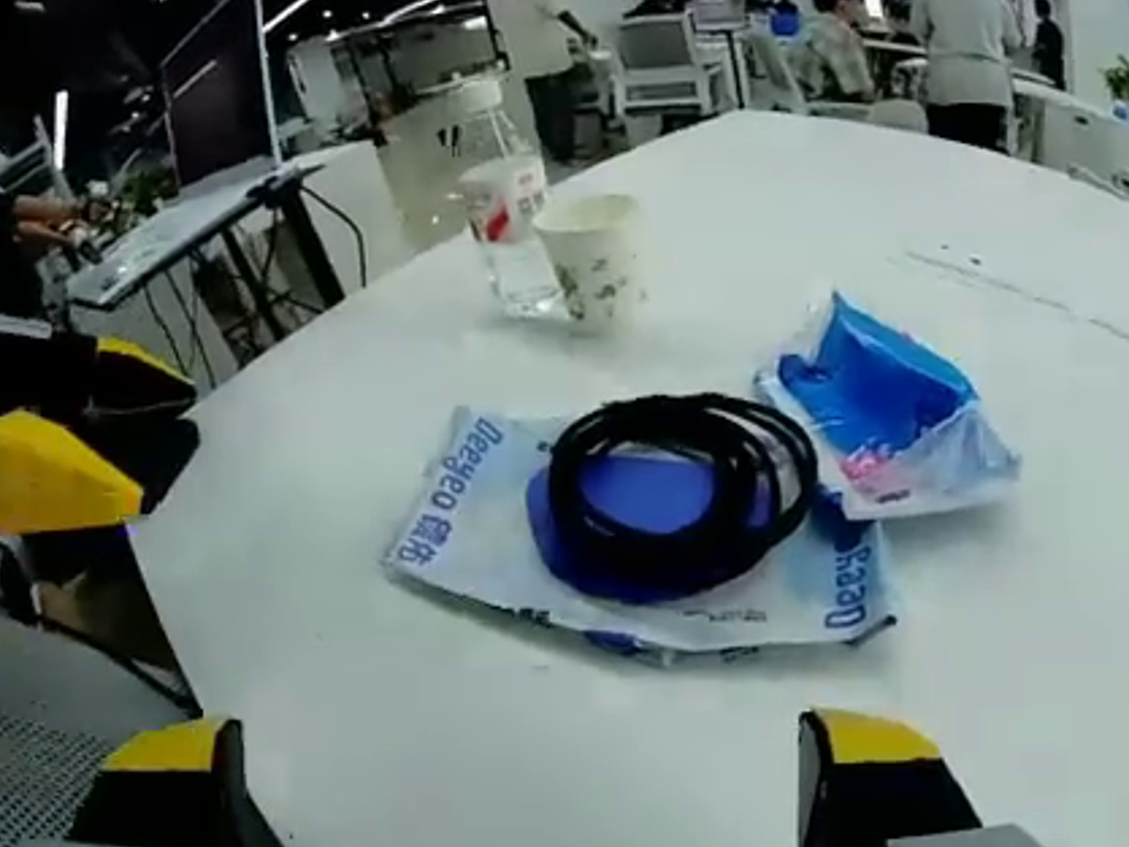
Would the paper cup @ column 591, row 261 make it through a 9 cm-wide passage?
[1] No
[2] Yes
[2] Yes
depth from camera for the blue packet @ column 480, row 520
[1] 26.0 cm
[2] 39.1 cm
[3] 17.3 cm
[1] 26.0 cm
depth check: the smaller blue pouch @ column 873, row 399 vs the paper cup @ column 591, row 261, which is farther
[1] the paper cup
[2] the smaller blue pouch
[1] the paper cup
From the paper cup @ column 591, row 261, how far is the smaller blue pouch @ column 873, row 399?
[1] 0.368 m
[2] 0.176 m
[2] 0.176 m
